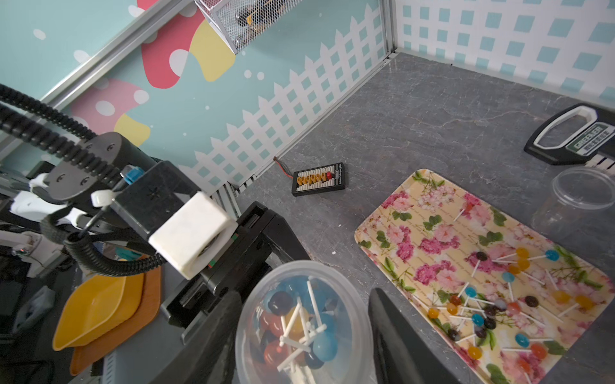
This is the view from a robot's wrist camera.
Input: Going by depth from the camera, is the loose candies located at (492, 309) the nearer one relative to the flowered tray located at (416, 233)?
a: No
b: Yes
Output: b
Input: Range to the spot at pixel (397, 184)?
a: 986 mm
b: 1985 mm
c: 490 mm
d: 3997 mm
Output: c
Input: What's the front-to-back distance from the spot at pixel (100, 19) to the spot at pixel (305, 20), relative to the camera?
a: 26 mm
b: 50 mm
c: 96 mm
d: 186 mm
Output: d
Input: How far does the camera sit from the spot at pixel (480, 111)?
a: 495 mm
b: 263 mm
Output: a
Input: Estimate how far from the lens the spot at pixel (415, 153) is.
a: 510 mm
b: 841 mm
Output: a
Input: What depth would a depth sensor at the camera report for the spot at pixel (139, 187)?
a: 40 mm
b: 101 mm
c: 63 mm
d: 25 mm
Output: b
Input: Estimate the camera's range to the spot at pixel (218, 51).
a: 534 mm
b: 1030 mm
Output: a
